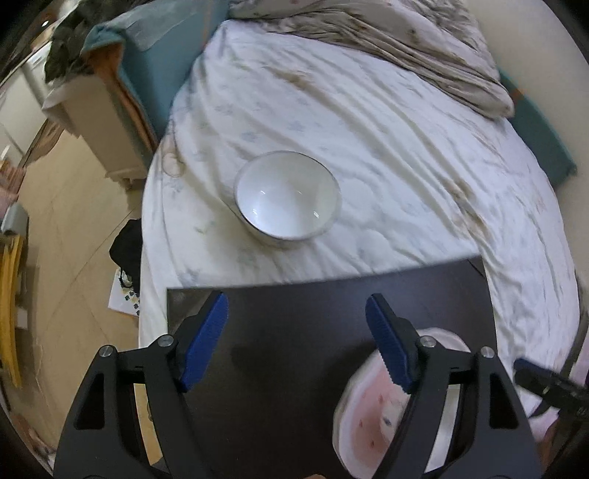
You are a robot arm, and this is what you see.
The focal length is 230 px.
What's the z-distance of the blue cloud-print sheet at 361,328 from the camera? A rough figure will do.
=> I can't spot any blue cloud-print sheet.
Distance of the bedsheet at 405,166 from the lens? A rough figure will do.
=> 0.35m
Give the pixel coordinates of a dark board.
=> 295,313
